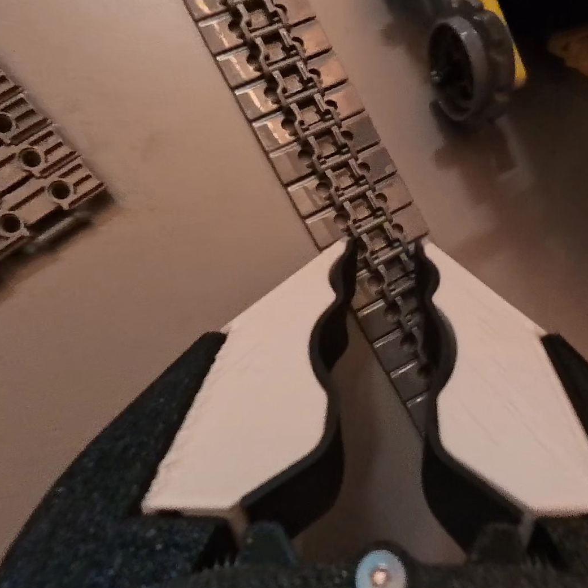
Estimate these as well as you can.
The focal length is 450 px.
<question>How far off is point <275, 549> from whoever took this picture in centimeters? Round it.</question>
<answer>6</answer>
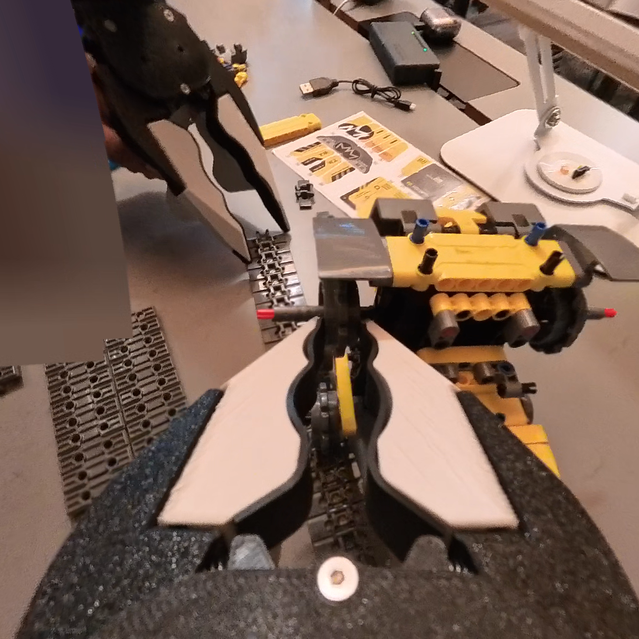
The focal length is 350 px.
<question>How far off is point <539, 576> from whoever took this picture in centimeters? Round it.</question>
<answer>5</answer>
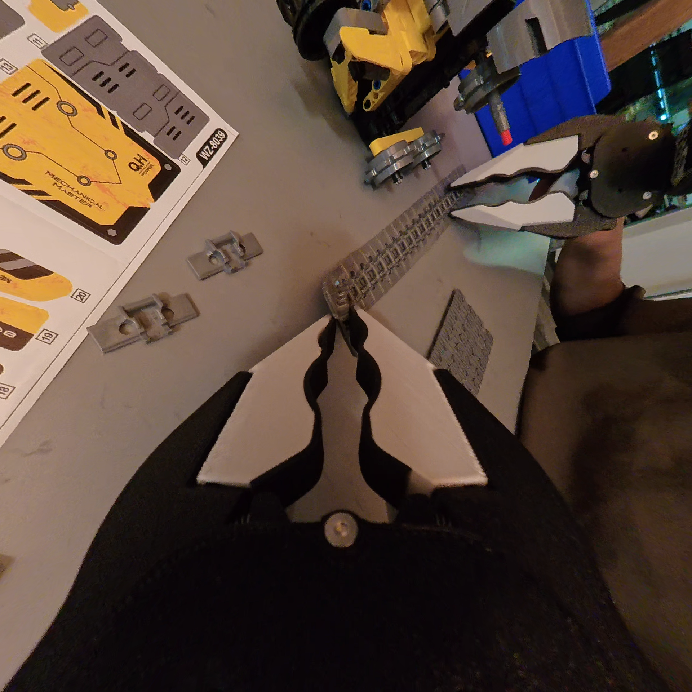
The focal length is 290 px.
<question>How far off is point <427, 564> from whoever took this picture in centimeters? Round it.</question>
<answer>5</answer>
